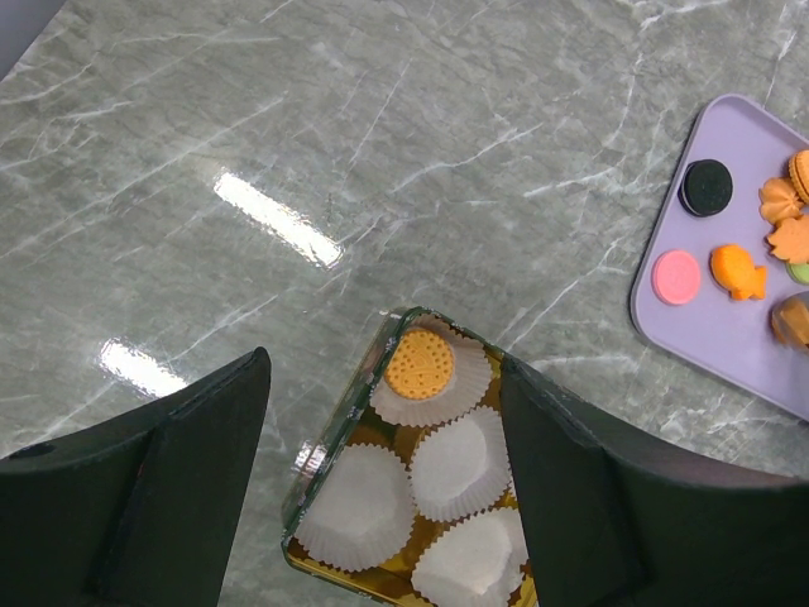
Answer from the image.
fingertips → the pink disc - 33.9 centimeters.
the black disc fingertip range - 37.0 centimeters.
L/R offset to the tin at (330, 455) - 3.8 centimeters left.
